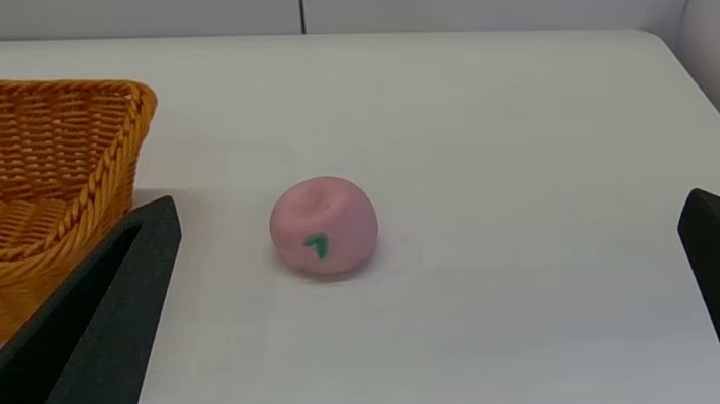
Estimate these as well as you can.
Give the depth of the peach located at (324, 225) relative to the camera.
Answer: 0.350m
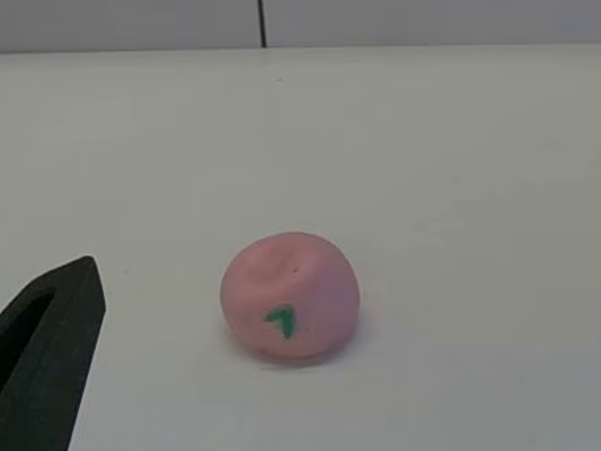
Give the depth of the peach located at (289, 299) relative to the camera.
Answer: 0.350m
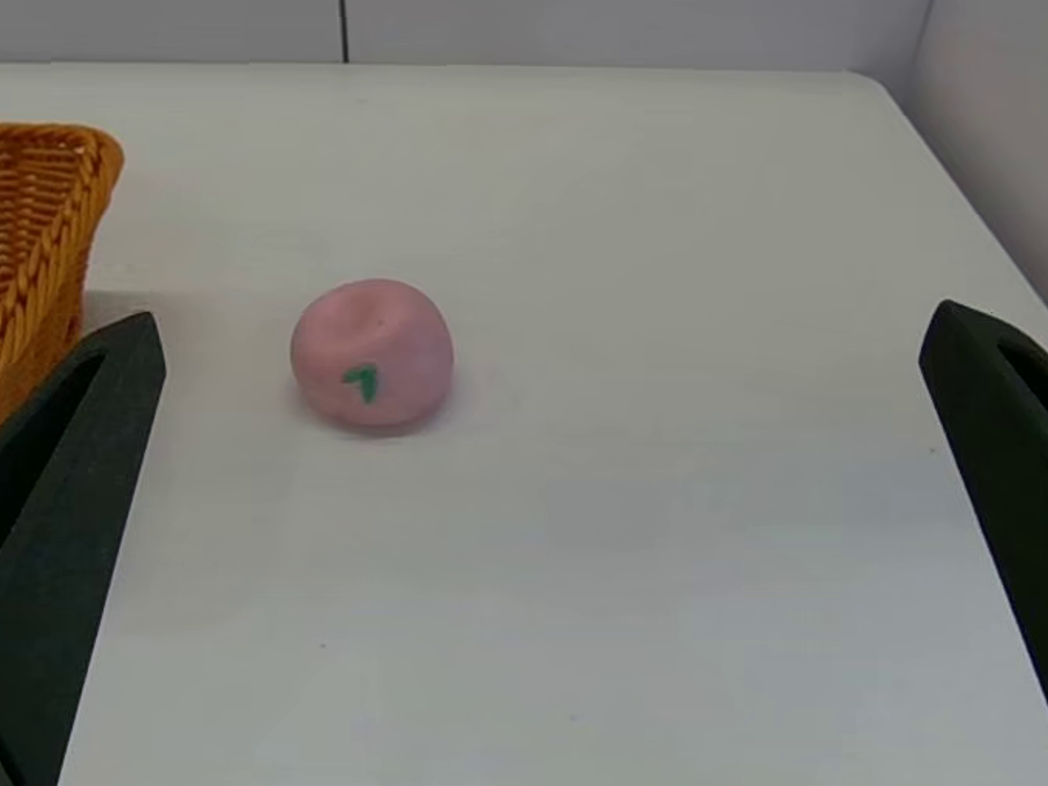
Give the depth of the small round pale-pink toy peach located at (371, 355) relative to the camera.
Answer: 0.351m
